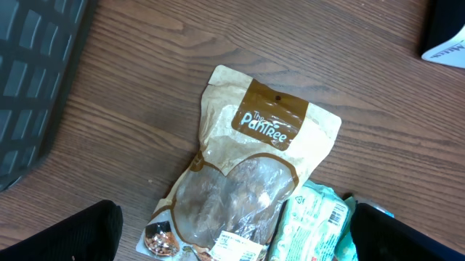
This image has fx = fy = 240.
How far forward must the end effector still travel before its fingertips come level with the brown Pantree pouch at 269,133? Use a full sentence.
The gripper's remaining advance to be level with the brown Pantree pouch at 269,133 is 15.4 centimeters.

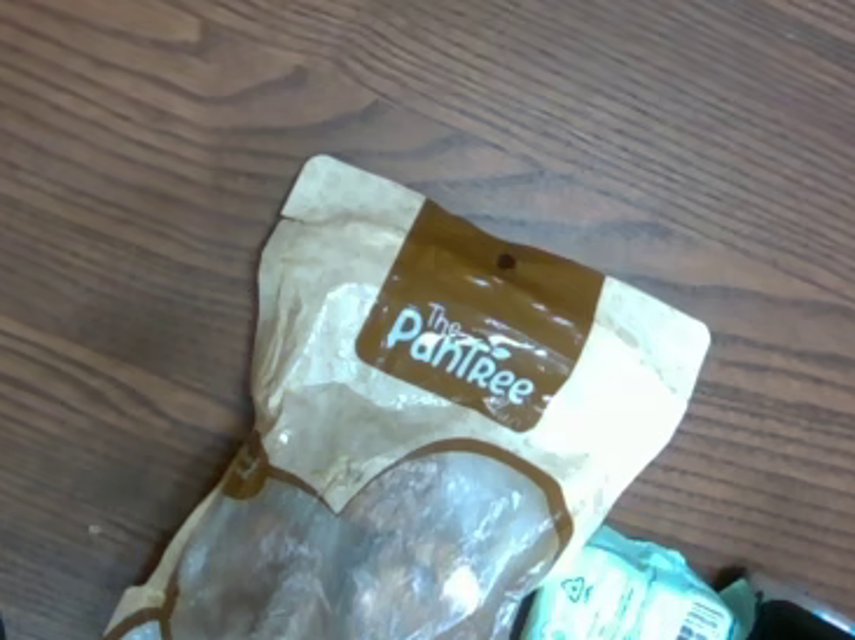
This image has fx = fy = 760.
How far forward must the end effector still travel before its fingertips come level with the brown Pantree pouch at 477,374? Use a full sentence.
The gripper's remaining advance to be level with the brown Pantree pouch at 477,374 is 15.5 centimeters.

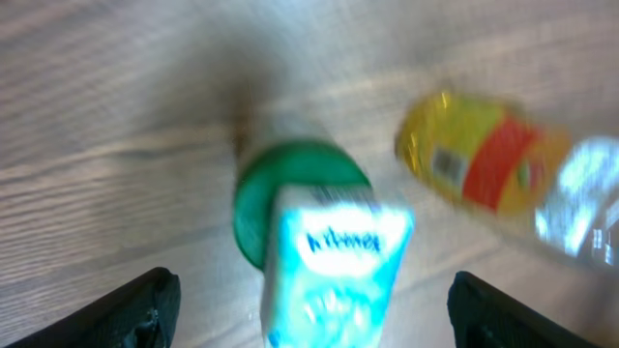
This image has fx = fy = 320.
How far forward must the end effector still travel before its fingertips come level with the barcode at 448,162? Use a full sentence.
The gripper's remaining advance to be level with the barcode at 448,162 is 8.5 centimeters.

